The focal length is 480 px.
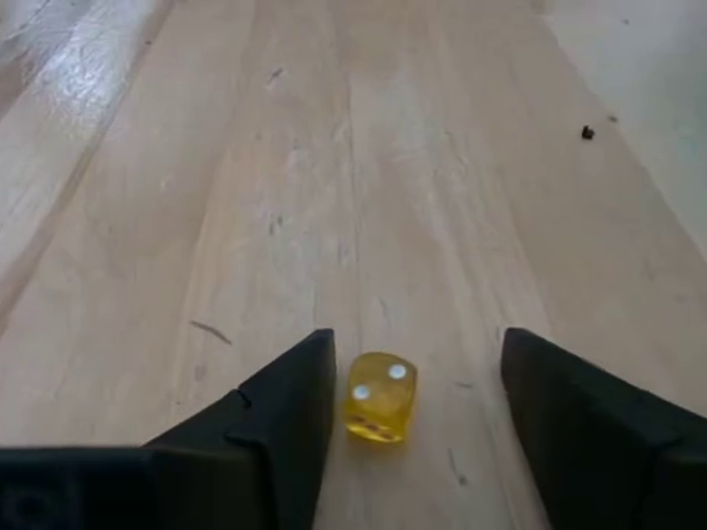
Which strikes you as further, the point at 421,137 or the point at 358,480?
the point at 421,137

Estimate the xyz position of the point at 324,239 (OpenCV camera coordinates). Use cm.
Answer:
(-0.8, -0.7, 13.7)

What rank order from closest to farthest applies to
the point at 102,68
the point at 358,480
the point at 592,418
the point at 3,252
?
the point at 592,418 → the point at 358,480 → the point at 3,252 → the point at 102,68

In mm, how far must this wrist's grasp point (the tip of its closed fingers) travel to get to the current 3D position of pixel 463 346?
11

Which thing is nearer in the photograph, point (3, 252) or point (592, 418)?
point (592, 418)

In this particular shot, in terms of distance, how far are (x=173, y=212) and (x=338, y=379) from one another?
0.078 meters

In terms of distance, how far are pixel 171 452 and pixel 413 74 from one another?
0.184 metres

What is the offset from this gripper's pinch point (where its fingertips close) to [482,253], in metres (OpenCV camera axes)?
(0.021, -0.022, 0.020)

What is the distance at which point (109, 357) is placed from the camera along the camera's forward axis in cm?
11.7

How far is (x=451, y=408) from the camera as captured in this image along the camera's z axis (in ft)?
0.333

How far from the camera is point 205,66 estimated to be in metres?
0.209

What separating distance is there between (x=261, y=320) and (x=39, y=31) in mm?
228

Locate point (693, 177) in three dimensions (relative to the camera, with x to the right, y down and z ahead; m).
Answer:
(0.104, -0.027, 0.142)

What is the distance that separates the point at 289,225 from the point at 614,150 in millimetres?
108

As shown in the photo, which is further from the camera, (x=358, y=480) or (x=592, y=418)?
(x=358, y=480)

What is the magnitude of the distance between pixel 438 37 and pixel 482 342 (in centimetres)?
15.7

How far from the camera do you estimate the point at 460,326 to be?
0.115 m

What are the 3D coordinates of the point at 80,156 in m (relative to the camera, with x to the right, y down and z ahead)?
(-0.097, -0.038, 0.173)

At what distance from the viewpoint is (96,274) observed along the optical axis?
13.5cm

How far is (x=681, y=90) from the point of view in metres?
0.173

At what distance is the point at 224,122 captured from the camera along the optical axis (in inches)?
7.07

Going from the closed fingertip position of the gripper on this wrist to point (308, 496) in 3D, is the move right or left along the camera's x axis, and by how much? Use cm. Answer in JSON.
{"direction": "left", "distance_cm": 2.2}

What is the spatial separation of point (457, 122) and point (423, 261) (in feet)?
0.218

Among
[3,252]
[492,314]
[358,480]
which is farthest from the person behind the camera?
[3,252]

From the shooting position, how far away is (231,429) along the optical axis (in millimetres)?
63

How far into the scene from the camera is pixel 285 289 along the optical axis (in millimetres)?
126

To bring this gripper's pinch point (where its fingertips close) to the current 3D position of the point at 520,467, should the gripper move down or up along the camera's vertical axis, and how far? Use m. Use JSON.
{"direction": "down", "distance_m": 0.021}
